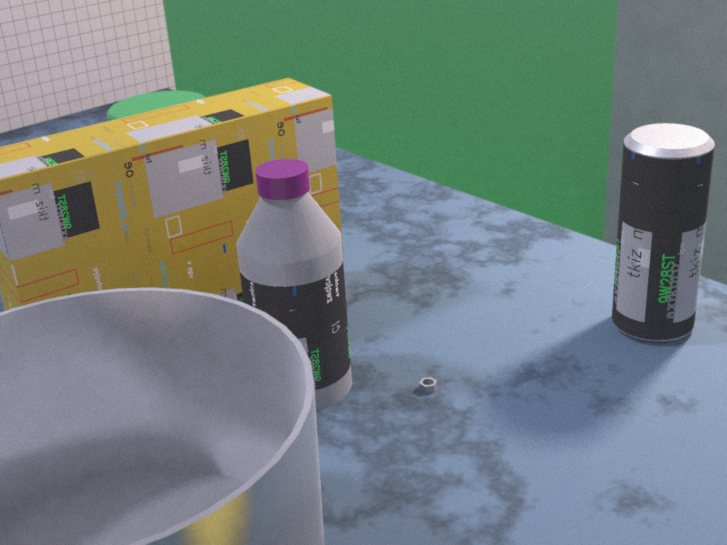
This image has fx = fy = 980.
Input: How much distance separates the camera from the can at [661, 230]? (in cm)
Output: 59.9 cm
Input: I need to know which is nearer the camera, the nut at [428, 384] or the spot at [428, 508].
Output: The spot at [428, 508]
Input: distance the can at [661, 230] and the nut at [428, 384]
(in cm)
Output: 17.1 cm
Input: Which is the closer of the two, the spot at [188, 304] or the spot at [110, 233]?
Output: The spot at [188, 304]
